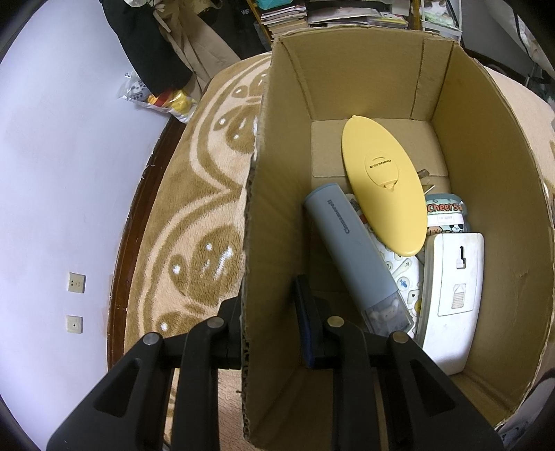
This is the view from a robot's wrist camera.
- distance from the yellow oval case at pixel (383, 186) to the small printed packet at pixel (445, 212) in cm? Number only.
= 5.4
- In this picture, how far from the camera is the small printed packet at pixel (445, 212) in cm? Number only.
= 12.0
- Is the rug at pixel (194, 215) at less than 10 centimeters from the camera? Reply YES or NO.
= NO
- What distance separates the yellow oval case at pixel (383, 186) from the camera in cm? Number only.
= 14.3
- Kindly provide the distance between the grey tube at pixel (350, 250) and the rug at pixel (194, 215). I need it in cm. Number only.
= 19.6
- whats closer to the camera the spot at (152, 296) or the grey tube at pixel (350, 250)
= grey tube at pixel (350, 250)
- Let me know the depth of the spot at (127, 81). I need it in cm. Number only.
= 62.0
